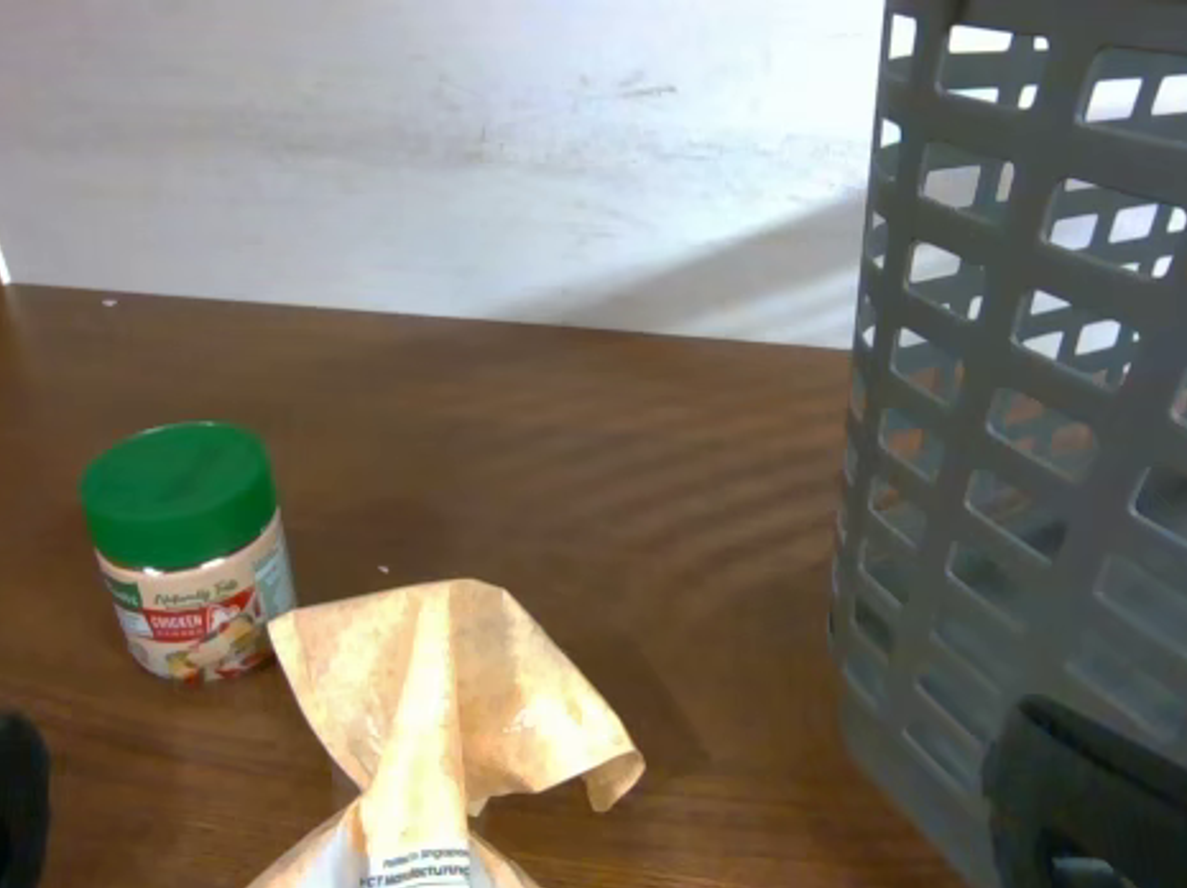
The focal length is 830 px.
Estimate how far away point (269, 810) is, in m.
0.280
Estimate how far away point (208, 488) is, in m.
0.296
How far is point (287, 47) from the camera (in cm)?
56.0
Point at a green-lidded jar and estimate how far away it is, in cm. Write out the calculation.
Pixel: (179, 493)
Endpoints: (164, 426), (217, 678)
Size in the image = sqrt((217 - 164)^2 + (678 - 426)^2) = 258 px
Physical size ≈ 10.0 cm
Depth = focal length * physical size / size in the image = 830 * 10.0 / 258 = 32.2 cm
